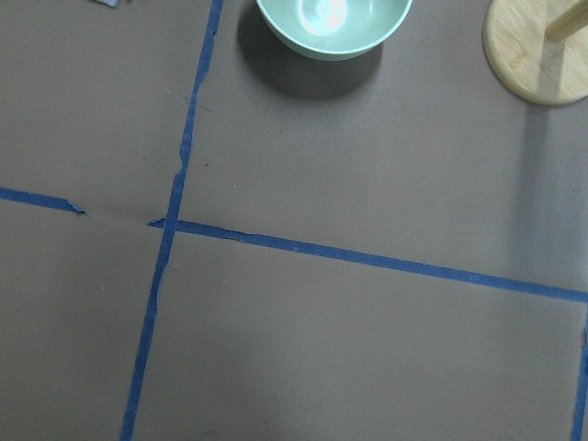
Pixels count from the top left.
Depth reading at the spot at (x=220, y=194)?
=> 38 cm
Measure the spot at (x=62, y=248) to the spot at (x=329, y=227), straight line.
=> 23 cm
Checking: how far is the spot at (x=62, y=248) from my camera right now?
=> 36 cm
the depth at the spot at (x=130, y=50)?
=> 38 cm
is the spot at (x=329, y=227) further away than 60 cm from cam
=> Nope
